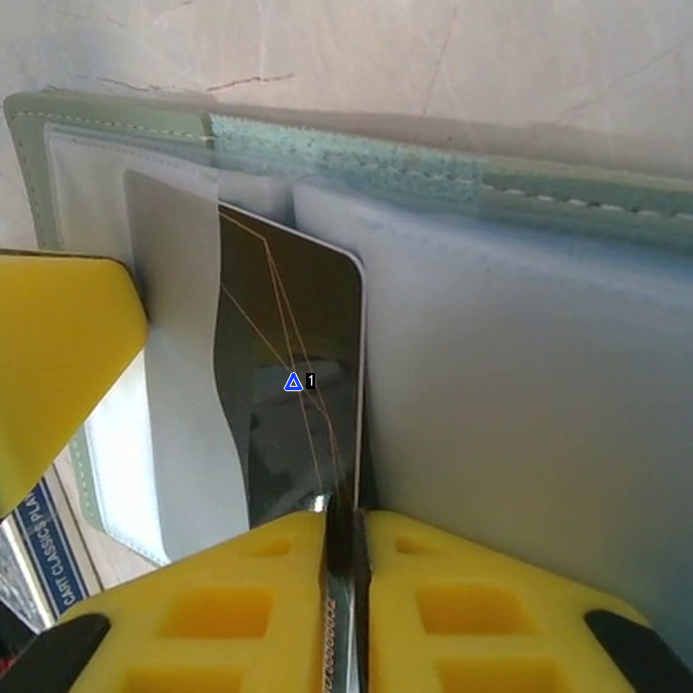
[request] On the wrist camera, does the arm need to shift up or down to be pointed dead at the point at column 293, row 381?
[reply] up
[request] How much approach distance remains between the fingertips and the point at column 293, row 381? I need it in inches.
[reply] approximately 0.4 in
